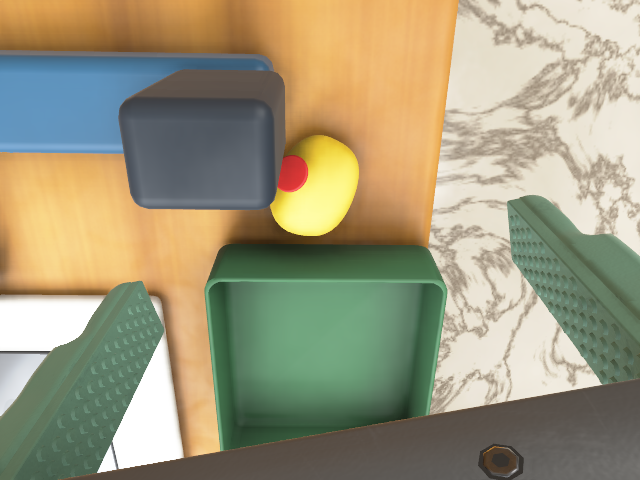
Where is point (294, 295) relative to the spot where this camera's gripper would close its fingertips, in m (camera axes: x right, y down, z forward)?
(-0.019, 0.029, 0.187)

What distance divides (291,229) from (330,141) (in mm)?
54

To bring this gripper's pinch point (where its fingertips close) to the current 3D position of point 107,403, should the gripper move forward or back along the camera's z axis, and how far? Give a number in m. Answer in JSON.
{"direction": "back", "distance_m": 0.030}

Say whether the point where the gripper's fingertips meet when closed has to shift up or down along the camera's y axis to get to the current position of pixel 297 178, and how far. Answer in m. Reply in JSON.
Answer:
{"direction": "up", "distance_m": 0.041}

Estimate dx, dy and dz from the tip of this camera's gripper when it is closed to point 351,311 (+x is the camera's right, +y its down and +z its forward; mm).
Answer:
(20, 41, 193)

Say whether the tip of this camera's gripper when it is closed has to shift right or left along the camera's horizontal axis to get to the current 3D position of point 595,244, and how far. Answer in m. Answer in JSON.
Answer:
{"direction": "right", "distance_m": 0.059}

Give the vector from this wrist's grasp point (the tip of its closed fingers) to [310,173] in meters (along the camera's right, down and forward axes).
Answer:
(-0.006, -0.045, 0.116)

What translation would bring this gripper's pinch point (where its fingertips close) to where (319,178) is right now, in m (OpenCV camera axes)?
(-0.002, -0.042, 0.117)

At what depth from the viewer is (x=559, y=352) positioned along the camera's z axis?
1324mm

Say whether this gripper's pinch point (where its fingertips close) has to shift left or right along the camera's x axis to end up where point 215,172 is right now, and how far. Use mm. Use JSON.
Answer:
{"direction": "left", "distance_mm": 39}

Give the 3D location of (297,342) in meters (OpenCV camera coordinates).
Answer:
(-0.016, 0.073, 0.357)

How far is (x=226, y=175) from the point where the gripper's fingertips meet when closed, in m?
0.06

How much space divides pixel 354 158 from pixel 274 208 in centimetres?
5.3

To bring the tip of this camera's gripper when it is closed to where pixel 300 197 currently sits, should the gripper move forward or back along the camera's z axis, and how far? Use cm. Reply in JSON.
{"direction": "forward", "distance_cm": 11.7}

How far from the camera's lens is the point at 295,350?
1.180ft

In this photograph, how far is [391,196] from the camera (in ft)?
1.02

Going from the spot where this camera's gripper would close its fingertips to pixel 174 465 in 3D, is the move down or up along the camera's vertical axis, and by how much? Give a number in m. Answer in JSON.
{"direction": "down", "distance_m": 0.021}

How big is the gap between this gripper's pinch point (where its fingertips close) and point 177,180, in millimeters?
67

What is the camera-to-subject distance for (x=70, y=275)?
33.4 centimetres

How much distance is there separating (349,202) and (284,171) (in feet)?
0.14
